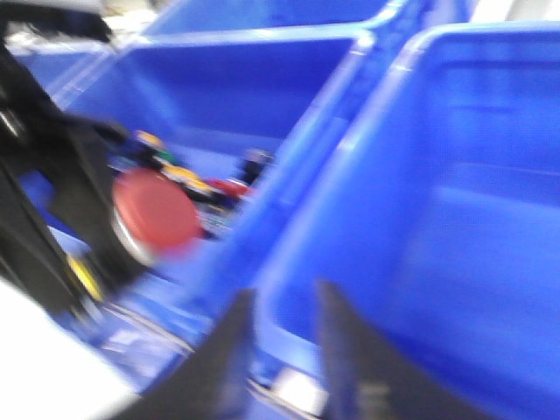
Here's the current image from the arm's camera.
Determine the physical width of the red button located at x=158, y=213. about 0.029 metres
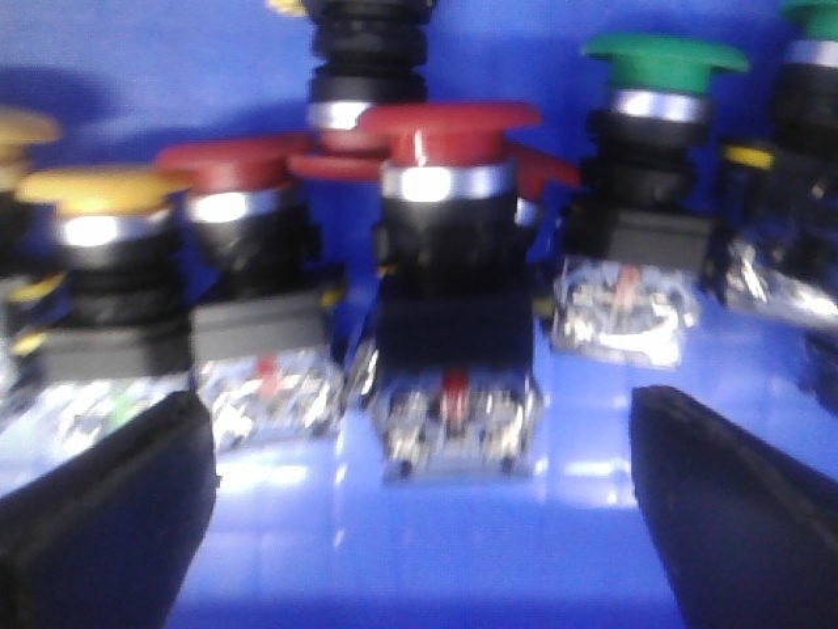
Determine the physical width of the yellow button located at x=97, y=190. about 0.011 metres
